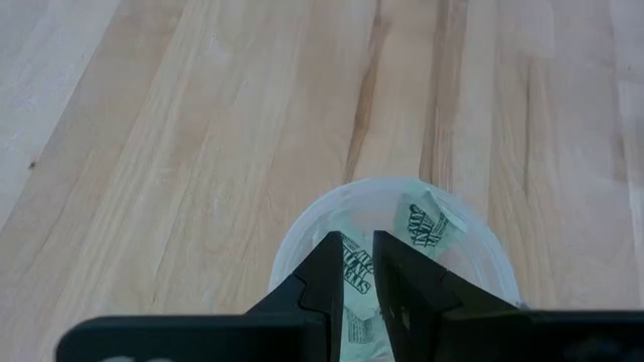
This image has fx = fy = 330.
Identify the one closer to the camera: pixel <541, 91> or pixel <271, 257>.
pixel <271, 257>
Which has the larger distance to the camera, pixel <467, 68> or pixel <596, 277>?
pixel <467, 68>
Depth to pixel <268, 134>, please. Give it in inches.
8.3 inches
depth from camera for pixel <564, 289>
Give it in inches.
7.4 inches
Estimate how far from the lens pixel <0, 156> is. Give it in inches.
7.7 inches
